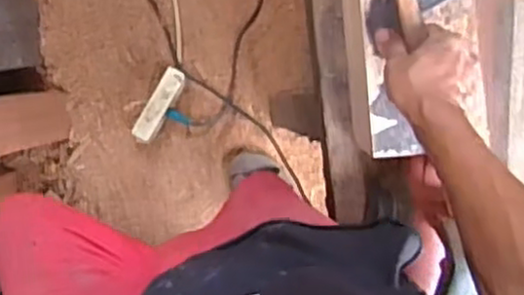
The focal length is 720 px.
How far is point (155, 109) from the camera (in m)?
1.44
